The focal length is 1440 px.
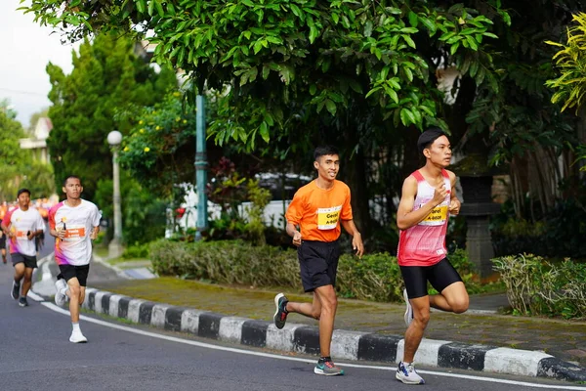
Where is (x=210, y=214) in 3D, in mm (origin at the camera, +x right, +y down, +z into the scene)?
(-1479, 341, 25846)

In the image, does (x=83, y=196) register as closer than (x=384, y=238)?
No

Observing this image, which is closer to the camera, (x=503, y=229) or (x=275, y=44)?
(x=275, y=44)

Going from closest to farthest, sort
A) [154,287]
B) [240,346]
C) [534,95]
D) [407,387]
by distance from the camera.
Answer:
[407,387] < [240,346] < [534,95] < [154,287]

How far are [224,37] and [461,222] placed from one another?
918 centimetres

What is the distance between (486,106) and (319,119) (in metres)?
3.74

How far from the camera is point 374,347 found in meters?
12.0

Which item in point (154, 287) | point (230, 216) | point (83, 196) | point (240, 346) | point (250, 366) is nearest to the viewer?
point (250, 366)

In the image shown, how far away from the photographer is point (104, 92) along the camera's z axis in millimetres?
46343

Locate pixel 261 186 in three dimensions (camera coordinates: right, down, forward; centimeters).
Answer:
(-59, -17, 2698)

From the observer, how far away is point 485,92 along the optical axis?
16.8m

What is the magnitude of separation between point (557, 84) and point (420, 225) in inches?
67.3

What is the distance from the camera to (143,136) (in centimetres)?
2537

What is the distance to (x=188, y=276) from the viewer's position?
71.3 ft

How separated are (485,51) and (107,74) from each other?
3167 centimetres

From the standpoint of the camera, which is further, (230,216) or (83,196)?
(83,196)

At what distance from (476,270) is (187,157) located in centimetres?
948

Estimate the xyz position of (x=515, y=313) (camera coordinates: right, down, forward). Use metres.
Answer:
(2.13, 1.13, 13.79)

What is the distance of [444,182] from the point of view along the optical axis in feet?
32.3

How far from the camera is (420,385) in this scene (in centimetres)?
983

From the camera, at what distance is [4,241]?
28367 mm

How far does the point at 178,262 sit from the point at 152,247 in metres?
1.38

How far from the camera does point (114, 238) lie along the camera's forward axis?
38498 mm
